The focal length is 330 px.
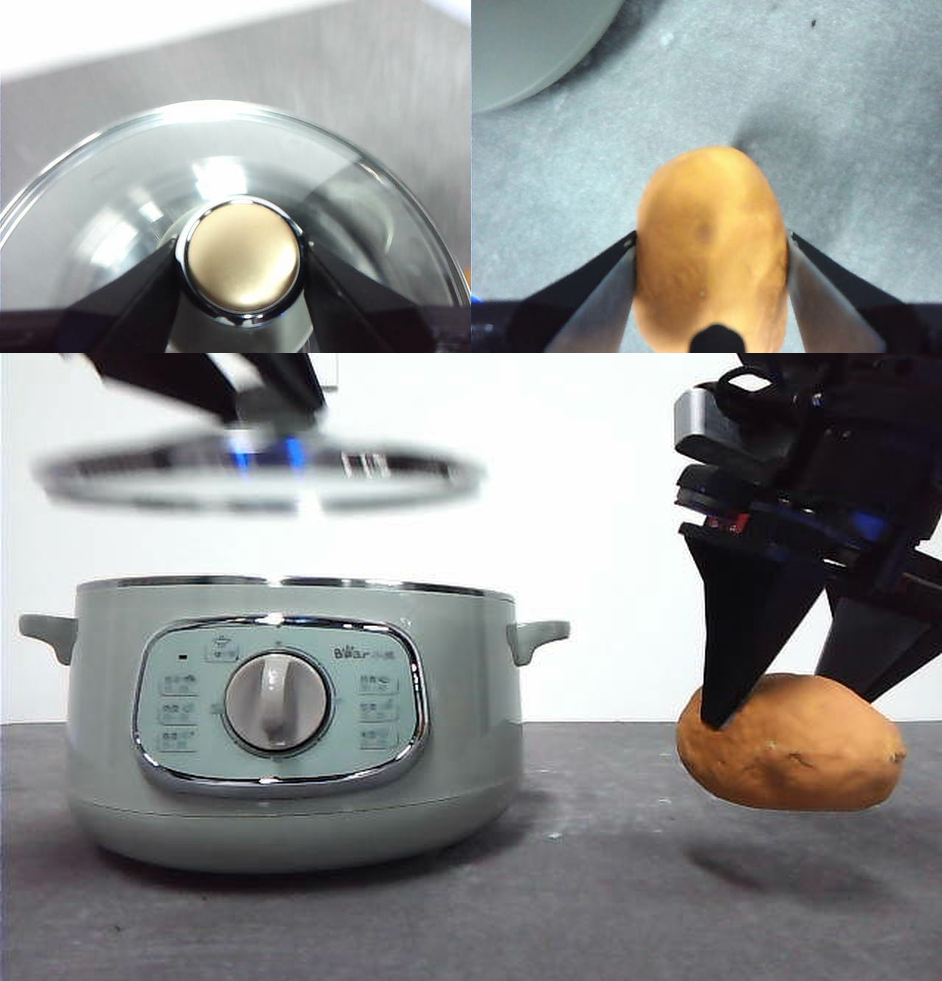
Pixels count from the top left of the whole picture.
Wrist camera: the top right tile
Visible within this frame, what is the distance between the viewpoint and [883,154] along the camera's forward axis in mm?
188

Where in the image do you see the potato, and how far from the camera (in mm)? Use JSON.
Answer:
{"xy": [710, 243], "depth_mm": 101}

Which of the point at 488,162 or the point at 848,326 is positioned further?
the point at 488,162

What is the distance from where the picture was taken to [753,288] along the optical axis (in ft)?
0.329

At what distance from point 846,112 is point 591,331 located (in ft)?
0.554

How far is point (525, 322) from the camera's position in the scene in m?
0.061

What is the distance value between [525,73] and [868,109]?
0.187 meters

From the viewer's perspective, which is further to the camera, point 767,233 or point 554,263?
point 554,263

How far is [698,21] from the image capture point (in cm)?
20.4

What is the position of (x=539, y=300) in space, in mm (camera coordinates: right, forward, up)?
(-41, 79, -30)

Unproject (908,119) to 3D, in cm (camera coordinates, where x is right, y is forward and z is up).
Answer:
(10.9, 18.5, 3.1)

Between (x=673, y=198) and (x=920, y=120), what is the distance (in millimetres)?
153

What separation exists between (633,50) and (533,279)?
0.170 metres

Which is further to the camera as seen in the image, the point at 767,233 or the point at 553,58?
the point at 553,58

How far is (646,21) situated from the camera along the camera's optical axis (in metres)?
0.210

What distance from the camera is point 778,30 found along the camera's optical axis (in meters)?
0.196

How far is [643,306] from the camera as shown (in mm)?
112

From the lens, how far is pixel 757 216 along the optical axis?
109mm
